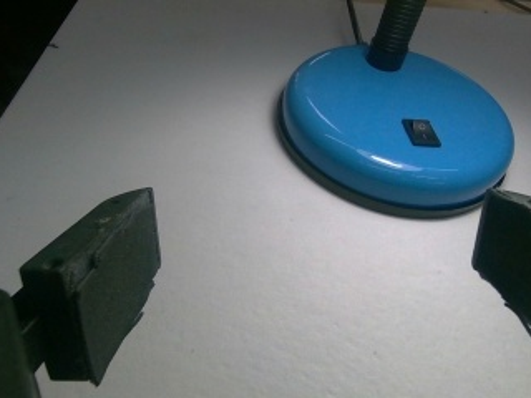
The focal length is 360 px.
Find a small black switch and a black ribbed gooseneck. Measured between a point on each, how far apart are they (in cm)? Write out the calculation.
Small black switch: pixel (418, 128), depth ≈ 19.2 cm
Black ribbed gooseneck: pixel (380, 50), depth ≈ 22.5 cm
Gap across the image ≈ 5.6 cm
Depth gap = 22.5 - 19.2 = 3.3 cm
Straight-line distance = √(gap across the image² + depth gap²) = √(5.6² + 3.3²) = 6.5 cm
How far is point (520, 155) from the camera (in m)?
0.230
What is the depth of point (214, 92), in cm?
23.9
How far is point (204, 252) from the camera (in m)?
0.158
